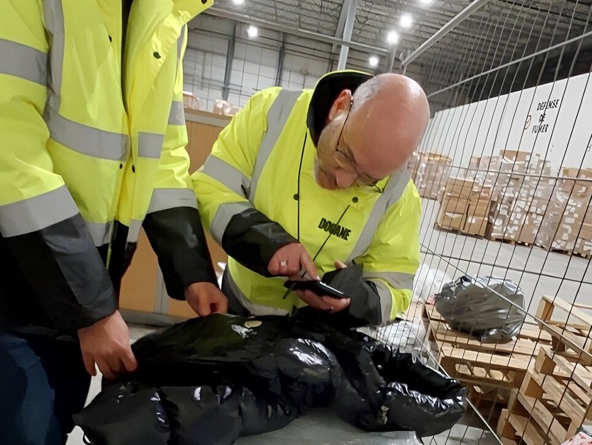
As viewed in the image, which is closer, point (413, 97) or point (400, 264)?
point (413, 97)

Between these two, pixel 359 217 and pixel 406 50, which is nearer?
pixel 359 217

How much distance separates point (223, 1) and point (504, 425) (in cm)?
1143

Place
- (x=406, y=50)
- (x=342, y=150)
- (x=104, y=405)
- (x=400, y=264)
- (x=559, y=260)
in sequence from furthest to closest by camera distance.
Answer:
(x=559, y=260)
(x=406, y=50)
(x=400, y=264)
(x=342, y=150)
(x=104, y=405)

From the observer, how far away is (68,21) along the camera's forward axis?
597 mm

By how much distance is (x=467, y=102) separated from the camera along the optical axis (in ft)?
6.42

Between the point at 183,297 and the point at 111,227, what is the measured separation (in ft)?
0.77

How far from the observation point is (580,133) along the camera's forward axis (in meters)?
3.55

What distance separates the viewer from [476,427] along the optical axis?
7.65 ft

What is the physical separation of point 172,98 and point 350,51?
1176 centimetres

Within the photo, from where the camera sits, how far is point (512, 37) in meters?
1.74

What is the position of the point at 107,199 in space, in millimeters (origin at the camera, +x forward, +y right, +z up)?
(738, -361, 44)

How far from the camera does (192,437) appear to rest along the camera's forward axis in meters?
0.63

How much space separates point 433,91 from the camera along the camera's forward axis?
2.30 meters

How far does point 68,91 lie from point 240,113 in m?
0.55

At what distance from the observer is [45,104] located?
64 cm

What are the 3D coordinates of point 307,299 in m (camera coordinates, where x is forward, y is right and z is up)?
(0.95, 0.03, -0.19)

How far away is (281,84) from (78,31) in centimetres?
1194

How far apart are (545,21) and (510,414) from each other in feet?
6.24

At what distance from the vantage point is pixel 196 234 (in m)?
0.92

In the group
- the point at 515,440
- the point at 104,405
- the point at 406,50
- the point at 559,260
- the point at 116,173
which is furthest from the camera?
the point at 559,260

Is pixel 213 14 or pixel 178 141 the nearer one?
pixel 178 141

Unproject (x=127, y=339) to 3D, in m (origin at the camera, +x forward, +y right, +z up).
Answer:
(0.71, -0.31, -0.21)
